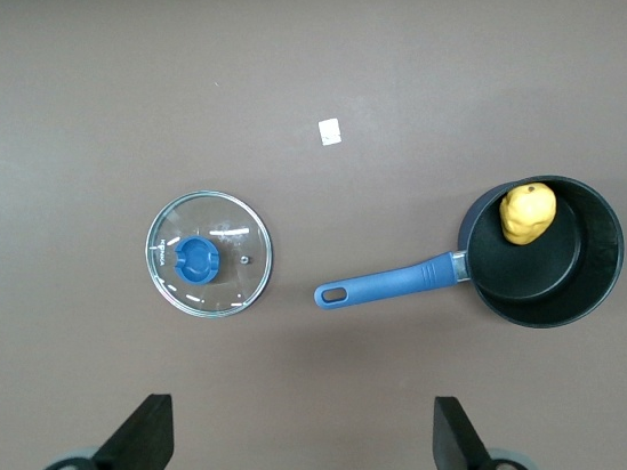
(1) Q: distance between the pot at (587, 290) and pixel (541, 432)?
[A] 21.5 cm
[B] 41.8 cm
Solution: [A] 21.5 cm
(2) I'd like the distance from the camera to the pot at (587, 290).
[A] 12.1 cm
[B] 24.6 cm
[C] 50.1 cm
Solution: [C] 50.1 cm
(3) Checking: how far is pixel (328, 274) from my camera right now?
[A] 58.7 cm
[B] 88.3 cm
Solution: [A] 58.7 cm
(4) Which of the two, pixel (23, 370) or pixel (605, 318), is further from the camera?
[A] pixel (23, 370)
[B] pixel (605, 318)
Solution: [A] pixel (23, 370)
